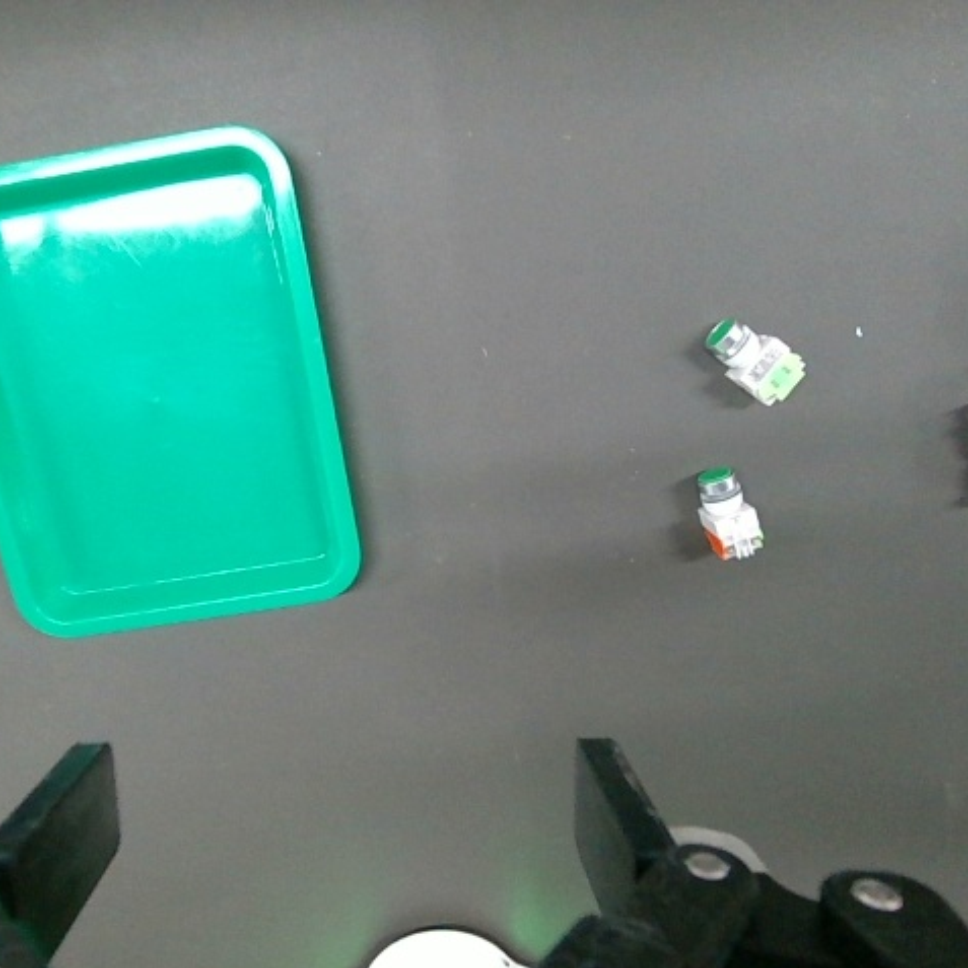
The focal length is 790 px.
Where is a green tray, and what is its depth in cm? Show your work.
Pixel: (118, 303)
Opposite edges: (87, 152), (172, 622)
Span in the image = sqrt((172 - 87)^2 + (622 - 152)^2) = 478 px
Actual span ≈ 33.3 cm
Distance from the camera = focal length * actual span / span in the image = 790 * 33.3 / 478 = 55.0 cm
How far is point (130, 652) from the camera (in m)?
0.632
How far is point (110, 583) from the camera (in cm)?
61.3
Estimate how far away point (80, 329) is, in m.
0.561
